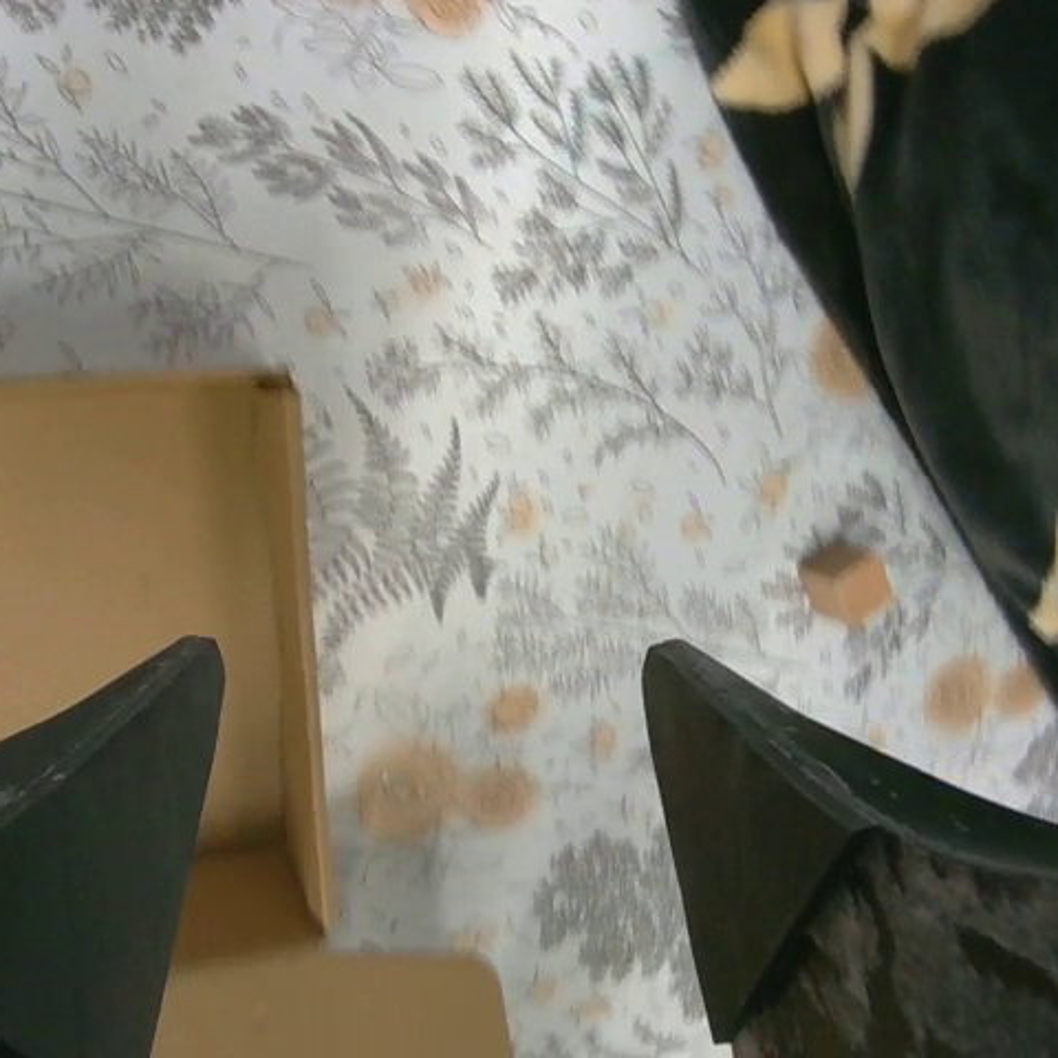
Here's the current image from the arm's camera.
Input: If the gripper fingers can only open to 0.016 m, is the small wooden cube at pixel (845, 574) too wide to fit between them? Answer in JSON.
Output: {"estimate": true}
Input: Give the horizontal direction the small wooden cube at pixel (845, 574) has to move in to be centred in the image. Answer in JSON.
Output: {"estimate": "left"}
